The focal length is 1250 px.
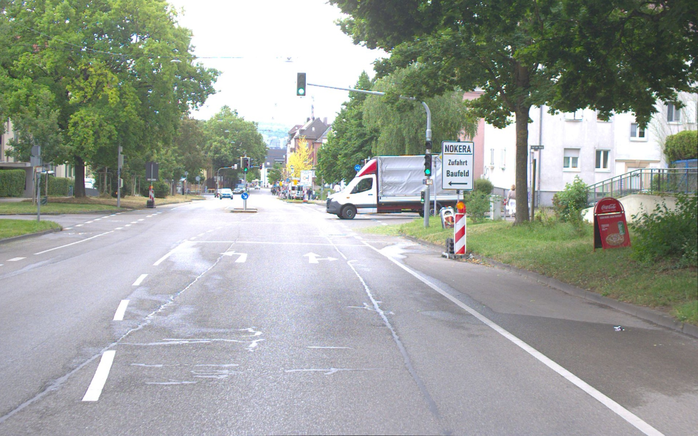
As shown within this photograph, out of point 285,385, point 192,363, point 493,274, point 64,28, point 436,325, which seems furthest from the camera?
point 64,28

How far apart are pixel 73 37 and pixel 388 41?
5001 cm

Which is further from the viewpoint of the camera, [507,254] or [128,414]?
[507,254]

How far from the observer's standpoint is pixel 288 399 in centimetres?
957

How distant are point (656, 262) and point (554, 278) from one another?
3.32 metres

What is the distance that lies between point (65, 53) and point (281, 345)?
2371 inches

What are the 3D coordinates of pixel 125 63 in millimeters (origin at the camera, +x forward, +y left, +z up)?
(76639, 13629, 9217)

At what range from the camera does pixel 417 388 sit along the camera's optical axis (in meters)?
10.3

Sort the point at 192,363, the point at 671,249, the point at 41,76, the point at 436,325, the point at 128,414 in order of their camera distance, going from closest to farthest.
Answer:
1. the point at 128,414
2. the point at 192,363
3. the point at 436,325
4. the point at 671,249
5. the point at 41,76

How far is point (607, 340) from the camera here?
1382 cm

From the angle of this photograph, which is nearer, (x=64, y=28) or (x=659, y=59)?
(x=659, y=59)

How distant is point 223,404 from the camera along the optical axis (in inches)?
367

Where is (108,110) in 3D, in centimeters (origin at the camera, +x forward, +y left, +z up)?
(7042, 1344, 581)

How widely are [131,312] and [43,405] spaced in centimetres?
748

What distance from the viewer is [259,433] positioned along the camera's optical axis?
26.9ft

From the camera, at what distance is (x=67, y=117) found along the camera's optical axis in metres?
65.8

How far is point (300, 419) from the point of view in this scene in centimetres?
880

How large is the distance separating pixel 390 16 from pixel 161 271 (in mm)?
8063

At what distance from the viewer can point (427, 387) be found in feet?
33.5

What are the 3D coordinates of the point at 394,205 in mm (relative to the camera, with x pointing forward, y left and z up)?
(62778, -2436, 403)

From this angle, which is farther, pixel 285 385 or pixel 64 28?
pixel 64 28

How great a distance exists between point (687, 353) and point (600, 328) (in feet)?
7.82

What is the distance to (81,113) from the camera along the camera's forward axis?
73795 millimetres
